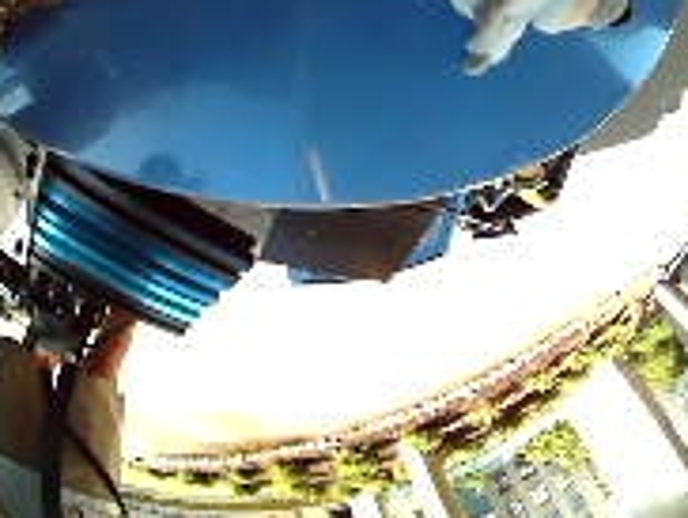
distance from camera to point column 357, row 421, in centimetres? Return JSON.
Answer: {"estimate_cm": 368.7}
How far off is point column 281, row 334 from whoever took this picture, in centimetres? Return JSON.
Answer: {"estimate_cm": 175.5}
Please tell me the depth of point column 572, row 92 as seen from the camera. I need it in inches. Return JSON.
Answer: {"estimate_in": 7.7}
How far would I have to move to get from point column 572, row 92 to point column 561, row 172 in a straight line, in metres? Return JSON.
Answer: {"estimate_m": 0.975}
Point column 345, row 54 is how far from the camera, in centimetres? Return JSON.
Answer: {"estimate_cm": 14.1}
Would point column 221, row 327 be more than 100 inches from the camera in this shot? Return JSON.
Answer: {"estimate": false}
